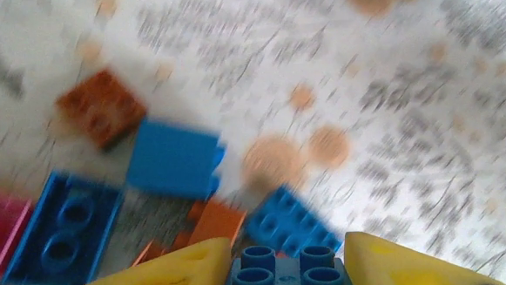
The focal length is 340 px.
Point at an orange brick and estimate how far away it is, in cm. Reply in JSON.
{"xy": [99, 105], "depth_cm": 16.9}
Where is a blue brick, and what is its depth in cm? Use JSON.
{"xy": [64, 240], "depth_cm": 14.7}
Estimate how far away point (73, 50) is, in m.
0.19
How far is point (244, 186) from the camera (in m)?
0.20
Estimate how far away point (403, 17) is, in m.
0.29
